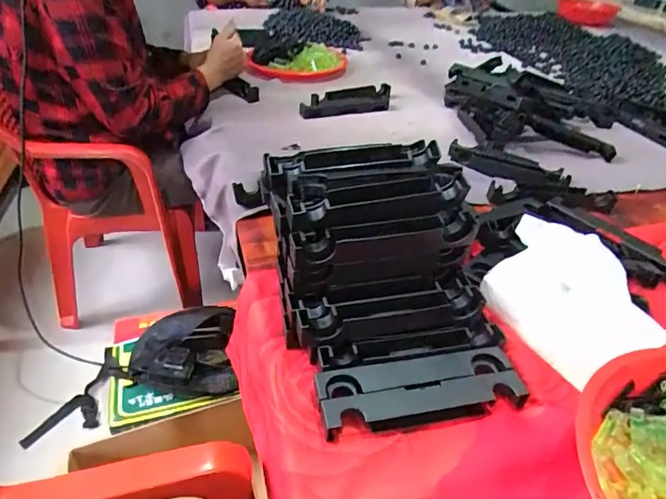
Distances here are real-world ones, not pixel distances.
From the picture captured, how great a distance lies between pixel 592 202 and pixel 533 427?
469mm

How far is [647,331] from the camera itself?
0.47 metres

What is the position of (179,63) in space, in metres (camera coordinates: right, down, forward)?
(-0.365, -0.443, 1.127)

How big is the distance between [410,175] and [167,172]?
65.2 centimetres

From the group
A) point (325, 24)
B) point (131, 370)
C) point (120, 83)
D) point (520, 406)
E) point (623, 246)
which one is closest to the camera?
point (520, 406)

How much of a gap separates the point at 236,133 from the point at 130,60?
228 millimetres

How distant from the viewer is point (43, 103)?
86.9 centimetres

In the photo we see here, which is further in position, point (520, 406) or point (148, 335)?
point (148, 335)

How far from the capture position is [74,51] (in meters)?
0.81

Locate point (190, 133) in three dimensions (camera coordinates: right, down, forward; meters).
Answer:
(-0.316, -0.256, 1.044)

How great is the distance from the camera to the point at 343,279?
48.8 cm

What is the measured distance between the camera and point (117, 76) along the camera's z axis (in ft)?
2.75

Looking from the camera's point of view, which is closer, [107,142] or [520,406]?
[520,406]

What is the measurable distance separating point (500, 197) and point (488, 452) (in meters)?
0.47

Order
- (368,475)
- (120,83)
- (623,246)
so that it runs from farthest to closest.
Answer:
1. (120,83)
2. (623,246)
3. (368,475)

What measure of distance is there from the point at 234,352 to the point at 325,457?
0.786 ft

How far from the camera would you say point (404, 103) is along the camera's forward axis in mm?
1088

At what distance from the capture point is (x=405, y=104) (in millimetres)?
1087

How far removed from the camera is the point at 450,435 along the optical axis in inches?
16.75

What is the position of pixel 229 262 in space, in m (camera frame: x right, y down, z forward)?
(-0.195, 0.024, 0.887)

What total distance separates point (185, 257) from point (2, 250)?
0.58 metres

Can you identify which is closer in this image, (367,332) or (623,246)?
(367,332)

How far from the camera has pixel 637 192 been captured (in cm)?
81.1
